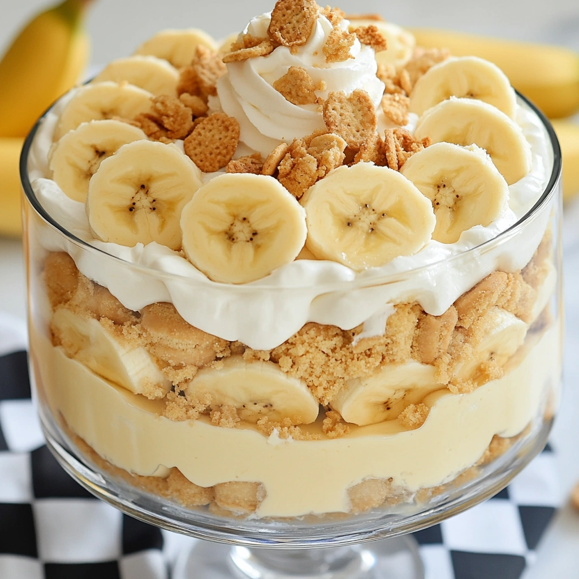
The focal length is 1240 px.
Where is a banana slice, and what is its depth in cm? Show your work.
Location: (366, 216)
Edges: (307, 216), (435, 218)
Span in pixels = sqrt((435 - 307)^2 + (218 - 216)^2) = 128 px
True span ≈ 3.6 cm
Depth = focal length * true span / span in pixels = 1240 * 3.6 / 128 = 34.9 cm
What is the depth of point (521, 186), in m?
0.374
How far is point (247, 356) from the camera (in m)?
0.337
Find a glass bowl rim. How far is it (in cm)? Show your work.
Location: (295, 288)
Edges: (52, 227), (543, 207)
Span in pixels = sqrt((543 - 52)^2 + (227 - 207)^2) = 491 px
True span ≈ 13.6 cm
Depth = focal length * true span / span in pixels = 1240 * 13.6 / 491 = 34.3 cm
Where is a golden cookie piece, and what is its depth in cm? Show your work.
Location: (177, 337)
Edges: (141, 316), (215, 359)
Span in pixels = sqrt((215 - 141)^2 + (359 - 316)^2) = 86 px
True span ≈ 2.4 cm
Depth = focal length * true span / span in pixels = 1240 * 2.4 / 86 = 34.6 cm
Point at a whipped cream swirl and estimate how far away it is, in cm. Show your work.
Location: (272, 105)
Edges: (225, 112), (373, 52)
Span in pixels = sqrt((373 - 225)^2 + (112 - 52)^2) = 160 px
True span ≈ 5.2 cm
Depth = focal length * true span / span in pixels = 1240 * 5.2 / 160 = 40.3 cm
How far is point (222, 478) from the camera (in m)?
0.358
